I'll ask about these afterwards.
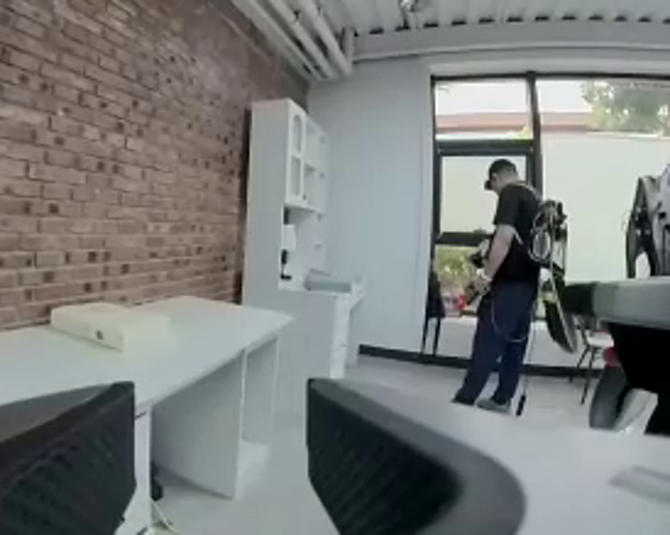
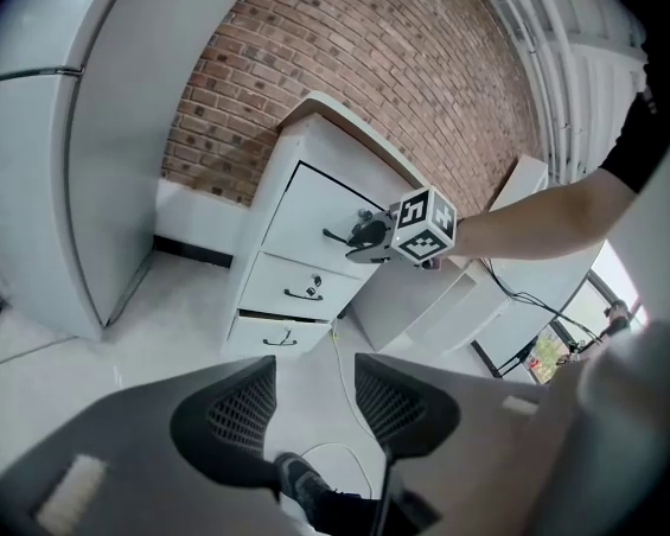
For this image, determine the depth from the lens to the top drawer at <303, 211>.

The distance between the lens and the top drawer at <303, 211> is 32 centimetres.

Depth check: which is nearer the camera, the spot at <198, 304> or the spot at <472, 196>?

In the comparison between the spot at <198, 304> and the spot at <472, 196>, the closer to the camera is the spot at <198, 304>.

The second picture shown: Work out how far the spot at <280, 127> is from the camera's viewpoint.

The z-distance from the camera to the spot at <280, 127> is 61 centimetres.

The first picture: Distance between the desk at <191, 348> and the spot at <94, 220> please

The desk at <191, 348> and the spot at <94, 220> are 63 centimetres apart.

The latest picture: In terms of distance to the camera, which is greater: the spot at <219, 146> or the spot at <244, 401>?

Looking at the spot at <219, 146> and the spot at <244, 401>, the one further back is the spot at <219, 146>.

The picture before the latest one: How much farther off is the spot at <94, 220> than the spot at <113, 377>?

Measured from the camera, the spot at <94, 220> sits behind the spot at <113, 377> by 39 centimetres.

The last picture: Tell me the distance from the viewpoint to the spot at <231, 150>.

The distance between the lens and the spot at <231, 150> is 60 centimetres.

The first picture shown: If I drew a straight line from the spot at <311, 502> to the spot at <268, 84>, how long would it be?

Measured in 3D, the distance from the spot at <311, 502> to the spot at <268, 84> is 267 centimetres.

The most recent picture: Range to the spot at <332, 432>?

The spot at <332, 432> lies at roughly 53 centimetres from the camera.

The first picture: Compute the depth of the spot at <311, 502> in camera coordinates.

The depth of the spot at <311, 502> is 151 centimetres.

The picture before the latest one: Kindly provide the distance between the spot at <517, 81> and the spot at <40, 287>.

The segment joining the spot at <517, 81> and the spot at <40, 287> has a length of 422 centimetres.

